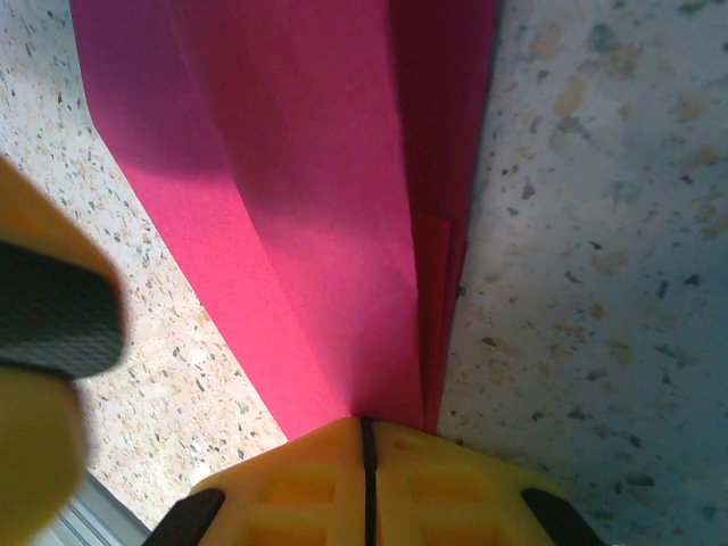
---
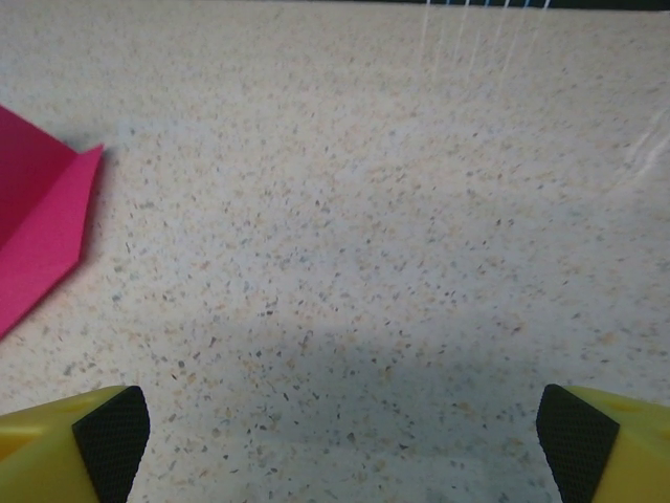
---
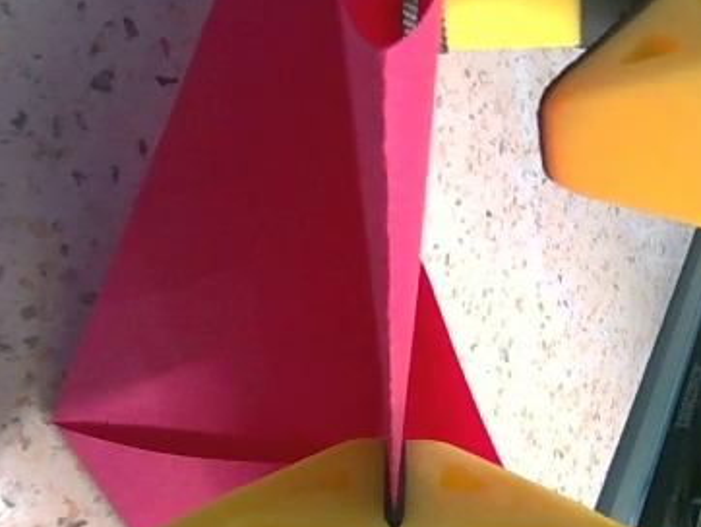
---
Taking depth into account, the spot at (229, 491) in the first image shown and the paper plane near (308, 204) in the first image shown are 1.7 inches apart.
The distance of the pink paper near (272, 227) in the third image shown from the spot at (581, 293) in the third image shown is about 7.8 inches.
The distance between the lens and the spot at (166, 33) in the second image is 14.2 inches.
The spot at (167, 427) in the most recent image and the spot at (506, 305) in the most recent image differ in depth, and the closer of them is the spot at (167, 427) in the most recent image.
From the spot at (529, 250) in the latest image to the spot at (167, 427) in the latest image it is 6.0 inches.
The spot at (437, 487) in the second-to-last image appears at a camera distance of 5.7 inches.
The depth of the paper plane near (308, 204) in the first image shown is 2.8 inches.
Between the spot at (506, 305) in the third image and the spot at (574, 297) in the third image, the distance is 2.2 inches.
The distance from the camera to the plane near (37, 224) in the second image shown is 8.5 inches.
